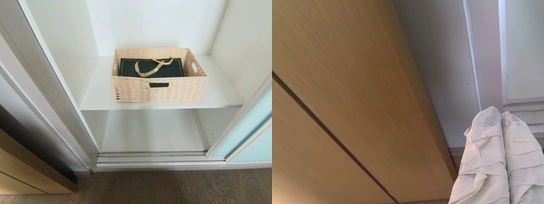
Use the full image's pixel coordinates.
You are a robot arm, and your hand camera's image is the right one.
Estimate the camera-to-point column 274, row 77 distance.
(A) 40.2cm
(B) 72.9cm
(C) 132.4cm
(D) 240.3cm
A
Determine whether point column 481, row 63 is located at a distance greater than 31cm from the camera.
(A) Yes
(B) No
A
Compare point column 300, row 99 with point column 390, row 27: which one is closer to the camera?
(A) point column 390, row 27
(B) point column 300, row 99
A
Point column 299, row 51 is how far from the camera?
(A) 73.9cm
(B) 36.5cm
B
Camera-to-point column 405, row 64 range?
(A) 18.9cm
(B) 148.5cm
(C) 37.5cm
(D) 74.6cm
C
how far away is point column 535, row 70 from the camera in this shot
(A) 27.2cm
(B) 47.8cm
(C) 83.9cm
C
